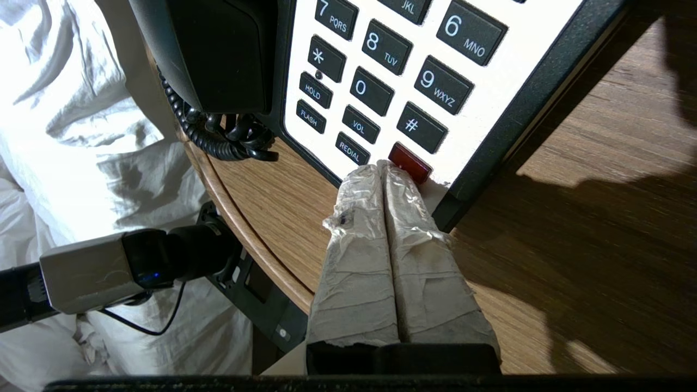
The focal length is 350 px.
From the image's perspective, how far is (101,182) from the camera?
1.927 feet

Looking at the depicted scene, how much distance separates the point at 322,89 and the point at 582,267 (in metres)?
0.114

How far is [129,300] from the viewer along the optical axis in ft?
1.541

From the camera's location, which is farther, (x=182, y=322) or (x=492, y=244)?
(x=182, y=322)

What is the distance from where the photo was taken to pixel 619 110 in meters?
0.100

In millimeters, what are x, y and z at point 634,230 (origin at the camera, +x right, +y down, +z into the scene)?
(92, 11, 111)

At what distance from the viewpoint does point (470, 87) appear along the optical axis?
0.089 meters

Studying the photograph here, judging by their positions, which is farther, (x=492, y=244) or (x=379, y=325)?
(x=492, y=244)

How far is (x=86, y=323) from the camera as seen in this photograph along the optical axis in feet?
3.832

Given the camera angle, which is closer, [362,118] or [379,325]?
[379,325]

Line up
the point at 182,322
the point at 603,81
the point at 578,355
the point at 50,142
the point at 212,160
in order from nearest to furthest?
the point at 603,81, the point at 578,355, the point at 212,160, the point at 50,142, the point at 182,322

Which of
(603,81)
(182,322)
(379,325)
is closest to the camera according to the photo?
(379,325)

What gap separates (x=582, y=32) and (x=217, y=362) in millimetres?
1155

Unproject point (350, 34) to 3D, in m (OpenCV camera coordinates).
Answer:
(0.000, -0.048, 0.102)

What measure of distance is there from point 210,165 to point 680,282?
27.6cm

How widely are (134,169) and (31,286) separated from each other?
268 millimetres

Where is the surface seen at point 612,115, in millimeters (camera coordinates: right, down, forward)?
(78, -24, 102)

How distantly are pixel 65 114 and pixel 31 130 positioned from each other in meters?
0.049

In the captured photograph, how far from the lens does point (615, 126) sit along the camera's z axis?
0.102m

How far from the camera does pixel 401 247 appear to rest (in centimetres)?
8.8

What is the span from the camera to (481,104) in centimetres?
8.9

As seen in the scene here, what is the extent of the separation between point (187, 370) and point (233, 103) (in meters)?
1.008

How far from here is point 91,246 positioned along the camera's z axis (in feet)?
1.404
